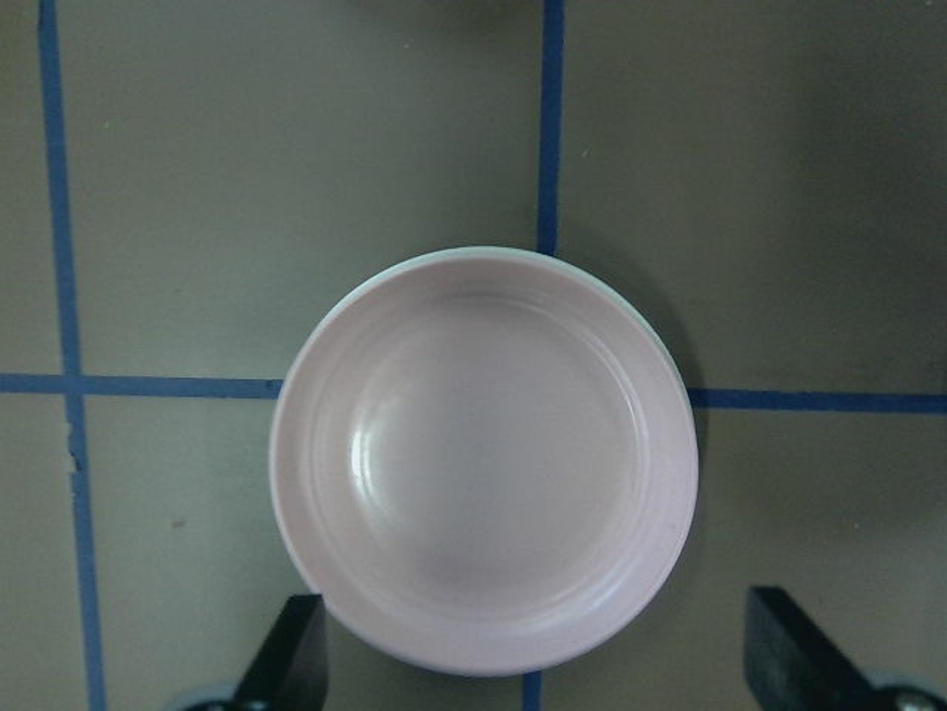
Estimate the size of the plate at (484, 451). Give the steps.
Actual span ≈ 21.3 cm
Edge pixels: (483, 248), (483, 674)
Apparent span = 674 − 248 = 426 px
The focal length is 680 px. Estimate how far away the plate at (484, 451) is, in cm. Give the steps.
Distance from the camera = focal length × actual span / apparent span = 680 × 21.3 / 426 = 34.0 cm
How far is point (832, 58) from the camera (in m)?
0.34
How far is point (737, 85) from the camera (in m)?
0.34
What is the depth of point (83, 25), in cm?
34.0
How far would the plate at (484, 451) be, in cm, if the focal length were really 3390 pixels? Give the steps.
Distance from the camera = focal length × actual span / apparent span = 3390 × 21.3 / 426 = 169.5 cm
